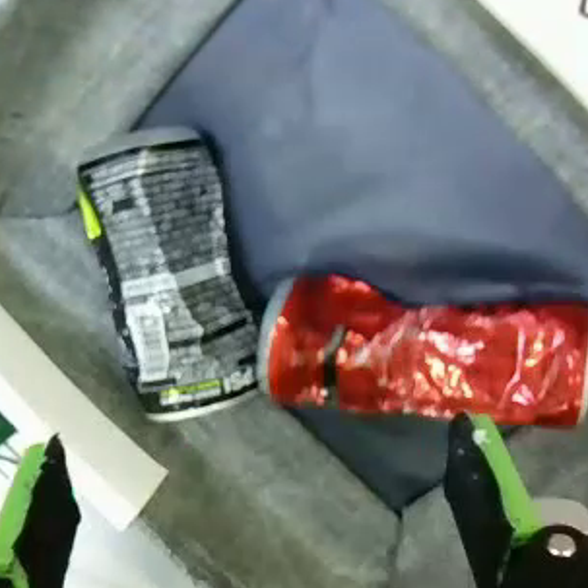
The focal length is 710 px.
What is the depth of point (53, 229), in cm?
32.2
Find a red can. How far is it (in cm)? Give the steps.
Position in the image: (350, 348)
Edge pixels: (420, 413), (432, 307)
Size in pixels = sqrt((432 - 420)^2 + (413 - 307)^2) = 107 px
Real size ≈ 4.2 cm
Distance = focal length * real size / size in pixels = 710 * 4.2 / 107 = 27.9 cm
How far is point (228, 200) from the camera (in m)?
0.308
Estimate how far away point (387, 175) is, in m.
0.281
